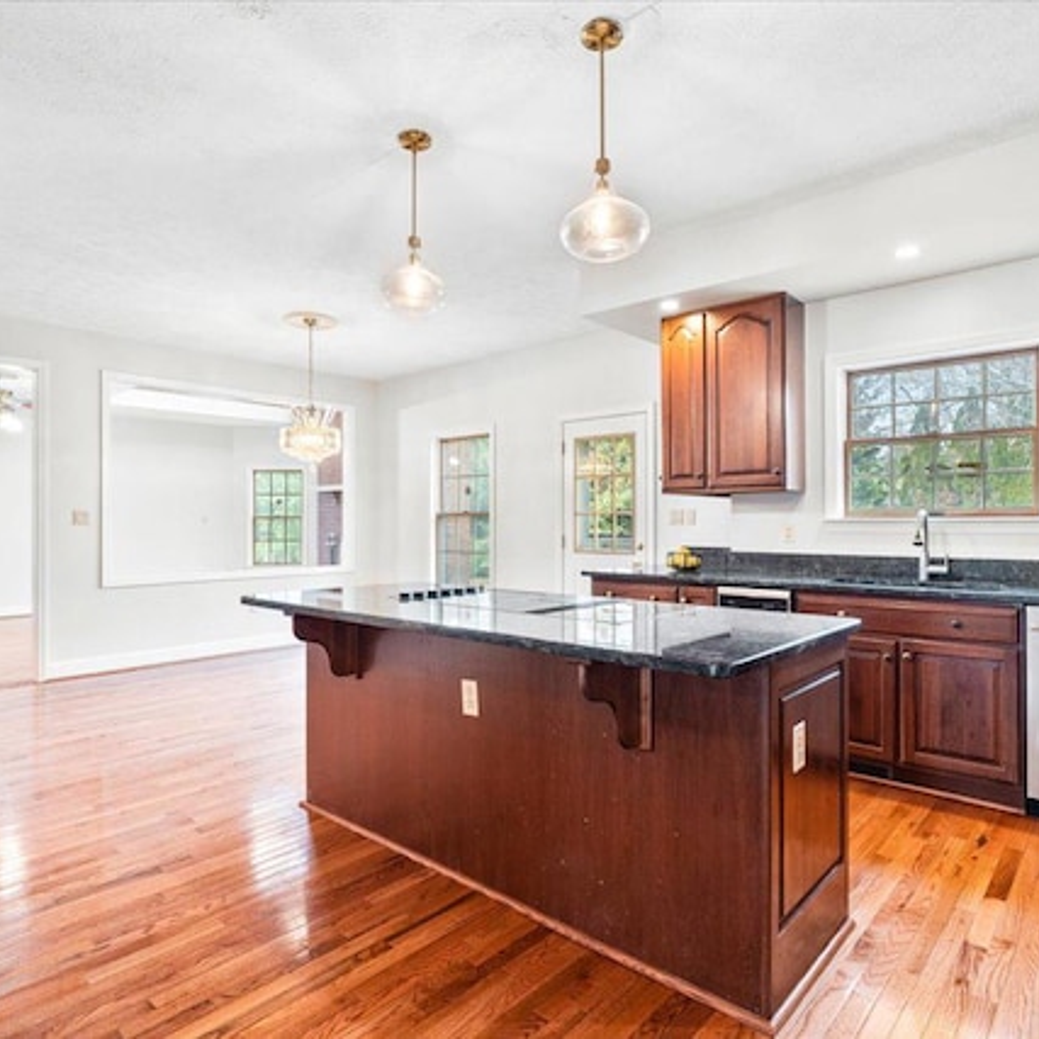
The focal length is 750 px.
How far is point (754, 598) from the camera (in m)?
3.709
